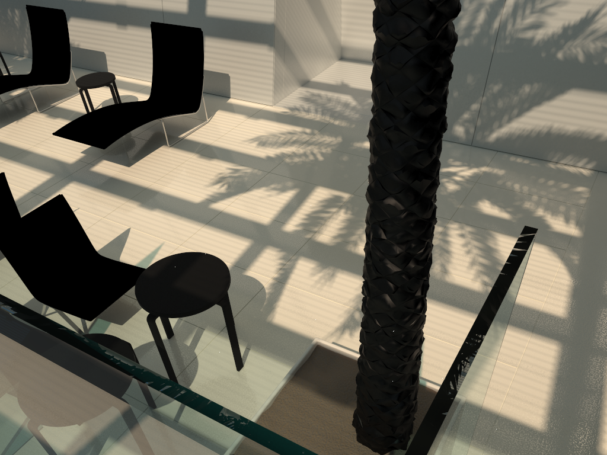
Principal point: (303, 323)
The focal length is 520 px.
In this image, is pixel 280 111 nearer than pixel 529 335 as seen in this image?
No

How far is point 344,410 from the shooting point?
3028 millimetres

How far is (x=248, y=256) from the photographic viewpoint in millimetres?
5116

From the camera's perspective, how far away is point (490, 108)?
20.0 ft

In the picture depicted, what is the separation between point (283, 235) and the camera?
17.5ft

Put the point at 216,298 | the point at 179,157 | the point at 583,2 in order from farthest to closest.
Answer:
the point at 179,157 → the point at 583,2 → the point at 216,298

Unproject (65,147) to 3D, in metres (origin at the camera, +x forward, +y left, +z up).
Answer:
(7.08, 3.26, 2.42)

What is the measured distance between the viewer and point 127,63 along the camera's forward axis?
28.4ft

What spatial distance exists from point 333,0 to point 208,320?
20.5ft

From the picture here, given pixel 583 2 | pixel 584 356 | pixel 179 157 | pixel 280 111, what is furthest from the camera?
pixel 280 111

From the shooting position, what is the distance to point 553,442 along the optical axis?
3.47 m

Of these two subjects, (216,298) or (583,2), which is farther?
(583,2)

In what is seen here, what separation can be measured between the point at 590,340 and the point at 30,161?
6.88 m

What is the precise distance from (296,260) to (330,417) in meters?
2.35

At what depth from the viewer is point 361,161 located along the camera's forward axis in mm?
6307

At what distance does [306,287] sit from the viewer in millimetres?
4734

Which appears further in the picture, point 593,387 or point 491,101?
point 491,101

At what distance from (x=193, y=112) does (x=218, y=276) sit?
14.0ft

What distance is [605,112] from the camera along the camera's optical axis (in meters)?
5.53

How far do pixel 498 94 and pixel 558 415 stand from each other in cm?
409

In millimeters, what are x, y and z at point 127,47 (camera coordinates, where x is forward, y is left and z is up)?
(8519, 2907, 4551)

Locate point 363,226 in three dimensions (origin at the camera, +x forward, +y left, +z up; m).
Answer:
(5.36, -0.62, 1.01)

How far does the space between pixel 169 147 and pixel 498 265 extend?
453cm
